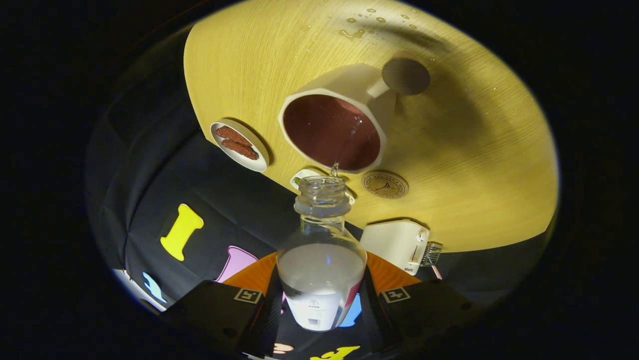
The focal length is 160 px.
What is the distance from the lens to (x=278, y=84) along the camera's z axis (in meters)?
0.175

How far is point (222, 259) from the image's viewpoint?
506 mm

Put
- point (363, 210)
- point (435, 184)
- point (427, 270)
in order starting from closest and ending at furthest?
point (435, 184)
point (363, 210)
point (427, 270)

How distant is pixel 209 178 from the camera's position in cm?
60.4

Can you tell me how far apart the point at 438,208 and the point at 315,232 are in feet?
1.003

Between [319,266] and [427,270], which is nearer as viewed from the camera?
[319,266]

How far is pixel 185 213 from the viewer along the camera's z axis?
1.718 feet

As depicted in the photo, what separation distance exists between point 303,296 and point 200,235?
26.76 inches

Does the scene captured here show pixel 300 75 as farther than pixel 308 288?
Yes

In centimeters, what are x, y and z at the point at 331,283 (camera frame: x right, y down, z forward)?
(0.5, 6.6, 8.1)

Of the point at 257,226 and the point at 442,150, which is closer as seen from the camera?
the point at 442,150

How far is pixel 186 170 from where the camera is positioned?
1.924 ft

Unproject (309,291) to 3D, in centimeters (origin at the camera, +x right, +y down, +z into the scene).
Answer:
(-0.9, 7.3, 8.0)

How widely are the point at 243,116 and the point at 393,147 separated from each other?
287 mm

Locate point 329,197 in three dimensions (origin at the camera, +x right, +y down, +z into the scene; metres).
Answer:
(0.003, 0.007, 0.096)

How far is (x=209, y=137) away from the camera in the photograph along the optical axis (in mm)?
445

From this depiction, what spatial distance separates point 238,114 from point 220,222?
502 millimetres

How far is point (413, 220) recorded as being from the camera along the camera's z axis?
0.374 metres

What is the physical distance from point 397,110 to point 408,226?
0.299 m

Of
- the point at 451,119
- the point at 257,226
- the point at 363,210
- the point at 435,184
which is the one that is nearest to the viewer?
the point at 451,119

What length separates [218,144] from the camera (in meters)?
0.410

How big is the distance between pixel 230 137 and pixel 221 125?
0.047 metres

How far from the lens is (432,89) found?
10.0 cm
